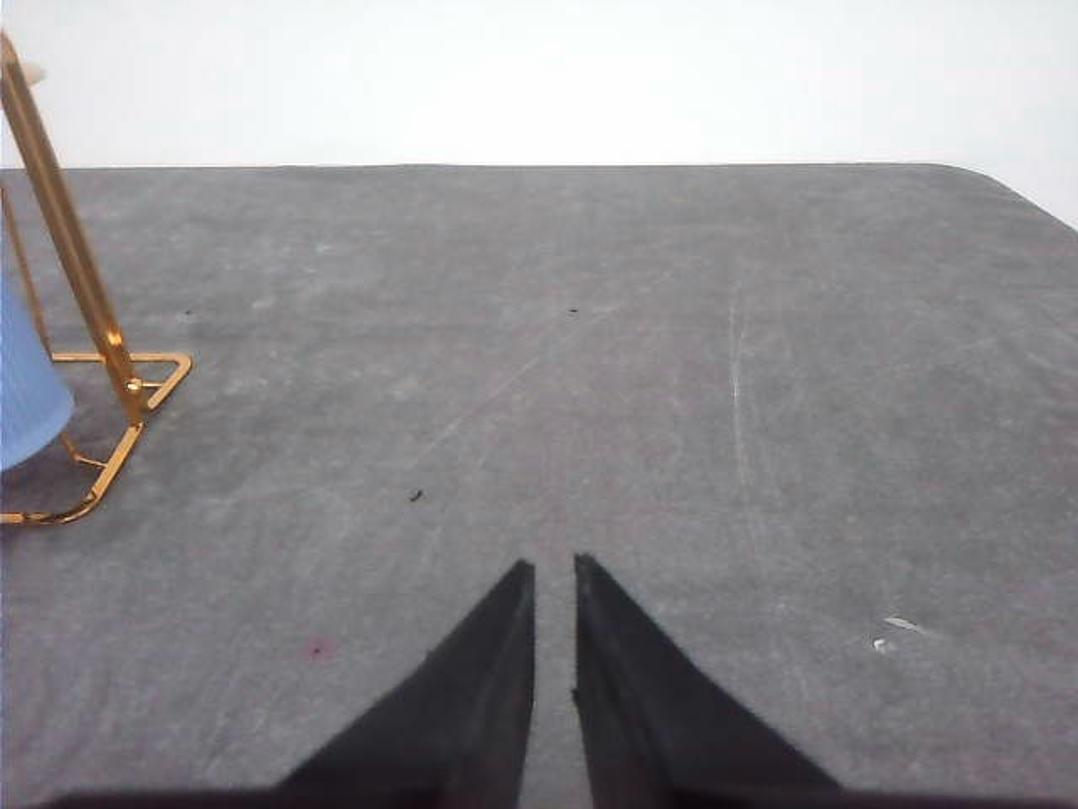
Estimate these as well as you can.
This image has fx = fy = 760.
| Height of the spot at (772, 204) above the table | 0.0 in |
